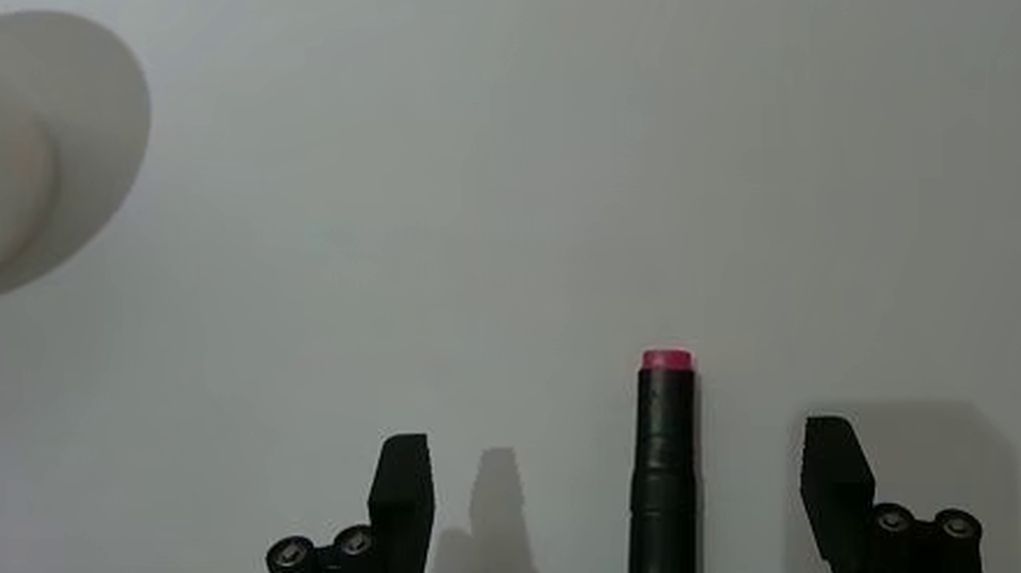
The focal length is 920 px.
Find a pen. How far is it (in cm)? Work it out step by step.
Pixel: (662, 490)
Opposite edges: (630, 510), (699, 510)
Size in pixels = 699 - 630 = 69 px
True size ≈ 1.6 cm
Depth = focal length · true size / size in pixels = 920 · 1.6 / 69 = 21.3 cm
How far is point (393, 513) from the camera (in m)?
0.149
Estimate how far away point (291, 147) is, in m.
0.263
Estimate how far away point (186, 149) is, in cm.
26.4
